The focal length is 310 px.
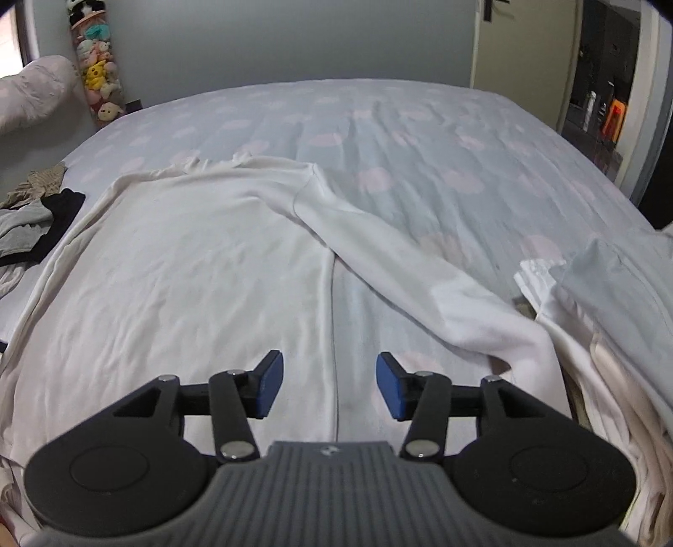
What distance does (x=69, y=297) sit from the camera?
31.8 centimetres

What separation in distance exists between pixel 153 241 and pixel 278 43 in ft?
5.648

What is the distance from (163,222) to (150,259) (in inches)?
3.06

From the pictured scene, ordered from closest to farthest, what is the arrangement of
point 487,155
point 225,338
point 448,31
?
point 225,338, point 487,155, point 448,31

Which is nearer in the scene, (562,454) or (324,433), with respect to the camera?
(562,454)

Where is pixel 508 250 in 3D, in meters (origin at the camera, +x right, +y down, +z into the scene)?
(0.221, -0.037, 0.346)

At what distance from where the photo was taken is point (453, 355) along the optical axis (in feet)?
0.842

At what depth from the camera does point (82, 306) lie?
304 millimetres

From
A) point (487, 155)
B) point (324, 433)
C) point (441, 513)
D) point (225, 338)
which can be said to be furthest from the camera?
point (487, 155)

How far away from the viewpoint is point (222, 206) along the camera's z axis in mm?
419

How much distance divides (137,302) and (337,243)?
0.785ft

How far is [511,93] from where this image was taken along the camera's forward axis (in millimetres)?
1449

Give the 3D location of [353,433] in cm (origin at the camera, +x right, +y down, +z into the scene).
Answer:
(1.7, 11.6, 21.7)

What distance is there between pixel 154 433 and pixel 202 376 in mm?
214

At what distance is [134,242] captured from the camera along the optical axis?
1.253ft

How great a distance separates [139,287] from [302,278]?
19.9 cm

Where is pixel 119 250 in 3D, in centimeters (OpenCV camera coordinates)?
(-30.3, -4.3, 37.2)

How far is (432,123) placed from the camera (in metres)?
0.635

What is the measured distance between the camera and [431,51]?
1.400 m

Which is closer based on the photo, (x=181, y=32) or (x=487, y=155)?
(x=487, y=155)

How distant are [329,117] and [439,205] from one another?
0.418m

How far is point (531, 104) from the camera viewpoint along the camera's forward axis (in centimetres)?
148.0

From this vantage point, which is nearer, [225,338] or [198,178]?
[225,338]
